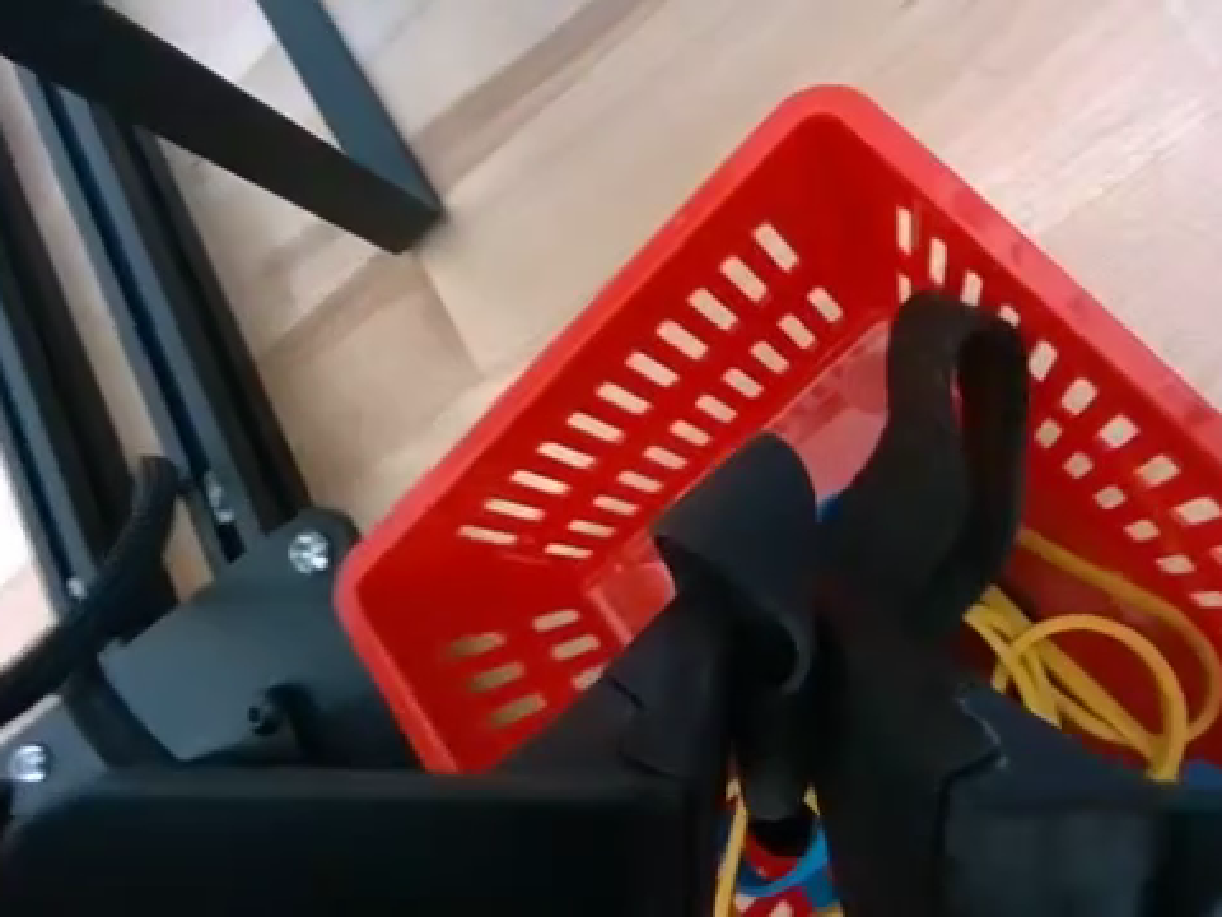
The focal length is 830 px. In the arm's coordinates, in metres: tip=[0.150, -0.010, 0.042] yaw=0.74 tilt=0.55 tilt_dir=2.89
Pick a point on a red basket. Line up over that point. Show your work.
Red basket: pixel (622, 520)
Where the gripper would land: (828, 589)
Offset right in the picture: about -0.041 m
Offset up in the picture: about 0.014 m
Picture right, in the arm's axes = (cos(yaw), sin(yaw)) = (cos(0.74), sin(0.74)) = (0.738, 0.674)
Picture up, in the arm's axes = (-sin(yaw), cos(yaw)) = (-0.674, 0.738)
Move = offset right * picture right + offset up * picture up = -0.041 * (0.738, 0.674) + 0.014 * (-0.674, 0.738) = (-0.040, -0.017) m
Goal = tip + move = (0.150, -0.010) + (-0.040, -0.017) = (0.110, -0.027) m
Length of the move = sqrt((-0.040)^2 + (-0.017)^2) = 0.043 m
Lined up to begin with (within 0.02 m)? 0.043 >= 0.02, so no
